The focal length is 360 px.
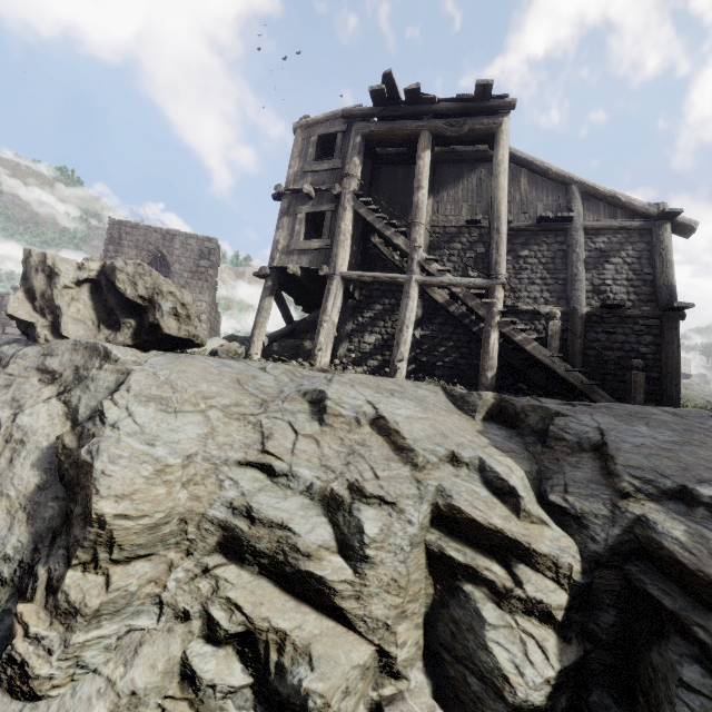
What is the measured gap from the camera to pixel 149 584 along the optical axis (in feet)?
13.7

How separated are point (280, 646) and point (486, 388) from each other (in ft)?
23.6

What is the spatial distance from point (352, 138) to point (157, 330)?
866cm

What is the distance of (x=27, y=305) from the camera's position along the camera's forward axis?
7.59 meters

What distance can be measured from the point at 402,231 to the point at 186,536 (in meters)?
9.27

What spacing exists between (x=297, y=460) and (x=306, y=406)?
121cm

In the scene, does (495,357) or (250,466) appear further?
(495,357)

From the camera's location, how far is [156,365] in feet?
19.8

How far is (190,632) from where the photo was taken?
4062 mm

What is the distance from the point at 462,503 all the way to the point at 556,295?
9.00 meters

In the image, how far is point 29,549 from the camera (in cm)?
443

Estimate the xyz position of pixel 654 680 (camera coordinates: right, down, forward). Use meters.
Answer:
(3.50, 3.80, 4.18)

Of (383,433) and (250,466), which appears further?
(383,433)

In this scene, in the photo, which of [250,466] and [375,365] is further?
[375,365]

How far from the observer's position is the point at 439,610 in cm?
486

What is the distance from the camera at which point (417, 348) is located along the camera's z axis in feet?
39.8

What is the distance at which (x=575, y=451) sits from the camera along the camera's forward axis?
6398mm

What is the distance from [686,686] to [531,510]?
2122 mm

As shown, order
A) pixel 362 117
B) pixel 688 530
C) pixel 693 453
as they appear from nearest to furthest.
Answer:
1. pixel 688 530
2. pixel 693 453
3. pixel 362 117

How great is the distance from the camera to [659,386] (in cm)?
1041

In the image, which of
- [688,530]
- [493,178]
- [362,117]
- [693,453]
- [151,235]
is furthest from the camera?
[151,235]

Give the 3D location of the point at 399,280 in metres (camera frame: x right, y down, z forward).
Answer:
(1.28, -2.19, 10.36)

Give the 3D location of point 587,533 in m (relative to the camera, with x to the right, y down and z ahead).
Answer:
(3.30, 2.53, 5.07)
